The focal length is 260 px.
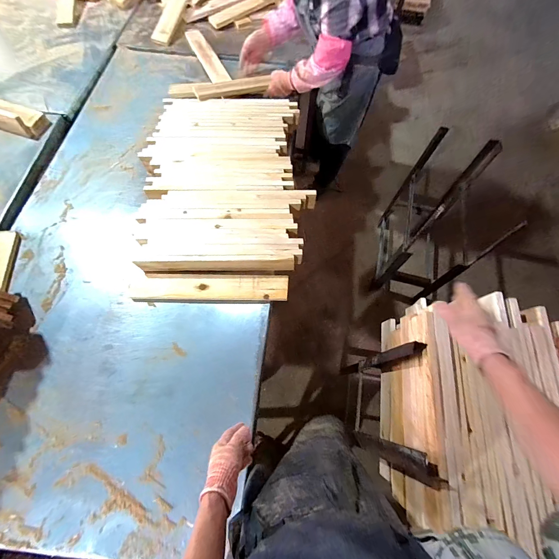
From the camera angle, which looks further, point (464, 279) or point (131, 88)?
point (464, 279)

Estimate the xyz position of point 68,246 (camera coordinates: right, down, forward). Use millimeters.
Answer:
(-716, -110, 897)

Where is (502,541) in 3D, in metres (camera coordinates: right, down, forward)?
(0.205, 0.241, 0.244)

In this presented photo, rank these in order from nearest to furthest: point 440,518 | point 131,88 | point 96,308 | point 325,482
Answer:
1. point 325,482
2. point 440,518
3. point 96,308
4. point 131,88

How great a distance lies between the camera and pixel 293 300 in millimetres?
1423

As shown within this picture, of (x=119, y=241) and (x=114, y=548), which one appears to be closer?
(x=114, y=548)

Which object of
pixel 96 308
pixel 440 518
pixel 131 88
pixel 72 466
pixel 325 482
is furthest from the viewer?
pixel 131 88

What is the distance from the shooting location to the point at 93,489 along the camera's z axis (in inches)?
25.39

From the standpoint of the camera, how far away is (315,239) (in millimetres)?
1522

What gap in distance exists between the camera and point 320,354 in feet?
4.617

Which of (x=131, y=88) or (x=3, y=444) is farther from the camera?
(x=131, y=88)

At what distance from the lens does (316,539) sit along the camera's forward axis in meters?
0.295

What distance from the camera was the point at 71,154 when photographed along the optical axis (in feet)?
3.448

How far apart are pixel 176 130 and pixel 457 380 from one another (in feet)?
4.011

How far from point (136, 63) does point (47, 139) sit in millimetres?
534

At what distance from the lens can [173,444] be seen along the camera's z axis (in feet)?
2.261

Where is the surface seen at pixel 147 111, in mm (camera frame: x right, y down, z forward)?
(-576, -731, 1154)

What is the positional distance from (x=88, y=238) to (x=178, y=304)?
15.56 inches

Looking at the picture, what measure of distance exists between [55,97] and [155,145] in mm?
578

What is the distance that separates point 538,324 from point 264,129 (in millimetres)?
1094

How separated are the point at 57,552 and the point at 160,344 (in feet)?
1.599

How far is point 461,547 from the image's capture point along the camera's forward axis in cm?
24.3

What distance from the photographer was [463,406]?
0.645 meters
